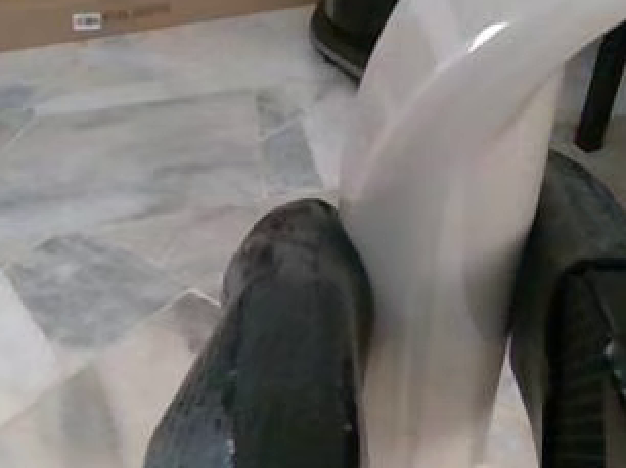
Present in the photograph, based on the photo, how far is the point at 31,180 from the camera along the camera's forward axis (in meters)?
1.314

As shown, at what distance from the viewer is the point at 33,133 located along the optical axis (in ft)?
4.623

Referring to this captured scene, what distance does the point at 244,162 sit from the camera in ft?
4.433

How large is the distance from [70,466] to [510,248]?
92.6 cm

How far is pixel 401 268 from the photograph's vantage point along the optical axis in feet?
0.281

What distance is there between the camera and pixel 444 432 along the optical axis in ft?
0.344

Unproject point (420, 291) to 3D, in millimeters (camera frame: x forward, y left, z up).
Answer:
(87, -11, -6)

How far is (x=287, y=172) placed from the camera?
1.334 meters

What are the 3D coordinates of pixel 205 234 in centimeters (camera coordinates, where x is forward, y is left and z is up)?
(122.2, 15.6, 0.0)

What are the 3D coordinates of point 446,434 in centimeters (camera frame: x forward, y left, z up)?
(10.5, -1.7, -2.6)

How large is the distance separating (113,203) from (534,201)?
123.1cm

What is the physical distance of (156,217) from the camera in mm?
1249

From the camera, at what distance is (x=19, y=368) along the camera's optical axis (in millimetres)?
1031

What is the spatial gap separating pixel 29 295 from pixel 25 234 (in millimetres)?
129

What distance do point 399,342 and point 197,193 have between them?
47.84 inches

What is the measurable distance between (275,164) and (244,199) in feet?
0.320

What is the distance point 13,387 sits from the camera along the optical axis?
1.009 meters

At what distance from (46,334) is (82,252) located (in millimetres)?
156
